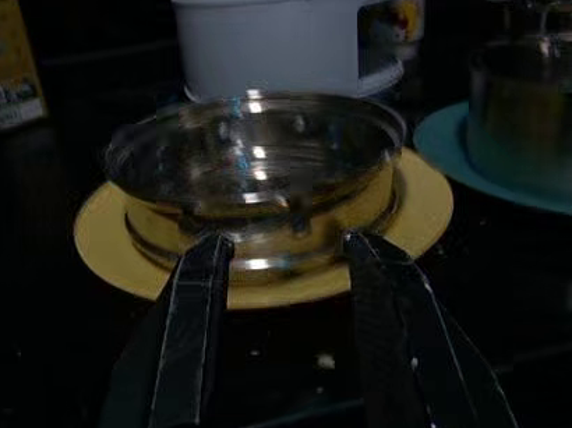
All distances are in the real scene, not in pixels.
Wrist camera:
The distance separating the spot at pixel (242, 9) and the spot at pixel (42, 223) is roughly 0.254 m.
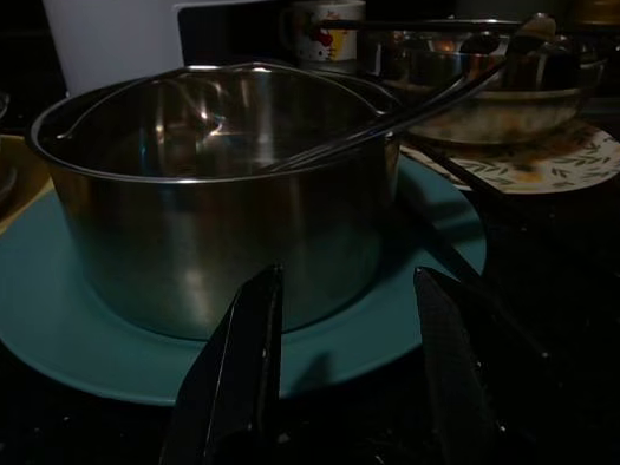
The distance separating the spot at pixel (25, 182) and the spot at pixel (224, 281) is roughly 0.178 m.
